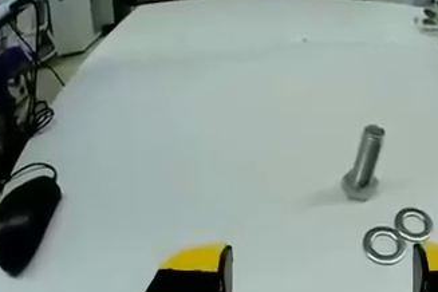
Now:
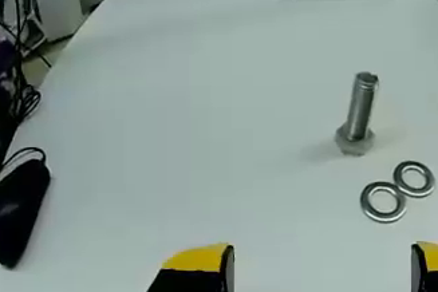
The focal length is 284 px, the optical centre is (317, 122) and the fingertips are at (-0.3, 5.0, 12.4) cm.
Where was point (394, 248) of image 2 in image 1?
[392, 287]
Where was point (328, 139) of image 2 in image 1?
[335, 185]
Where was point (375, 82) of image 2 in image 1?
[382, 134]
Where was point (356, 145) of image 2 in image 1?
[361, 191]
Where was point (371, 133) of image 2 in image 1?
[376, 180]
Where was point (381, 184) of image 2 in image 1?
[382, 229]
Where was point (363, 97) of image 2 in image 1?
[370, 147]
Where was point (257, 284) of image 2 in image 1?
out of view
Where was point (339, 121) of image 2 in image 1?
[346, 168]
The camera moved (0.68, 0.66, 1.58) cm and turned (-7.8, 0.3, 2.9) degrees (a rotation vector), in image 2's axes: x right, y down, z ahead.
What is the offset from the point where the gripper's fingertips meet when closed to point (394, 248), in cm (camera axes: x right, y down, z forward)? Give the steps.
Match in image 1: (392, 287)
Lens distortion: too large to triangulate
Estimated depth ≈ 17.6 cm
Right of the camera ≈ 5.3 cm
Down from the camera ≈ 8.7 cm
From the fingertips = (right, down, depth) − fingertips = (5.3, 8.7, 17.6) − (-0.3, 5.0, 12.4) = (5.6, 3.7, 5.2) cm
Would closing now pinch that exact spot? no
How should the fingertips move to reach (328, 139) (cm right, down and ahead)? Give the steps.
Match in image 1: (335, 185)
Lens distortion: small
Corrected for the turn = (335, 185) rotated by (7.8, -0.3, -2.9) degrees = (335, 144)
Disparity in x = 335 − 328 = 7 px, too small to triangulate
Estimated depth ≈ 25.0 cm
Right of the camera = (x − centre x) × depth ÷ focal length = (328 − 317) × 25.0 ÷ 284 = 1.0 cm
Down from the camera = (y − centre y) × depth ÷ focal length = (139 − 122) × 25.0 ÷ 284 = 1.5 cm
From the fingertips = (right, down, depth) − fingertips = (1.0, 1.5, 25.0) − (-0.3, 5.0, 12.4) = (1.3, -3.5, 12.6) cm
Would closing now pinch that exact spot? no
